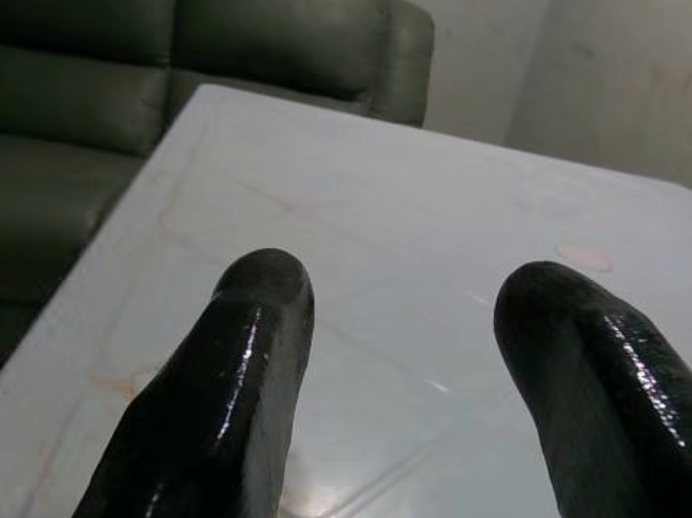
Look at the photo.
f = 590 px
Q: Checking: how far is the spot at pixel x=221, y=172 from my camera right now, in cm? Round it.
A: 50 centimetres
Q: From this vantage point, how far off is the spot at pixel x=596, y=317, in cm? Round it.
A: 8 centimetres
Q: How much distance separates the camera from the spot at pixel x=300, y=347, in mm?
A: 94 millimetres
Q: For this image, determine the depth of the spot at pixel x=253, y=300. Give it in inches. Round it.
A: 3 inches
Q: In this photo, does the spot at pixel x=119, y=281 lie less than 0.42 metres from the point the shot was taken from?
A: yes
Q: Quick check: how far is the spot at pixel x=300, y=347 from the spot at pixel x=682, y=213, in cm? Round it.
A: 81 centimetres
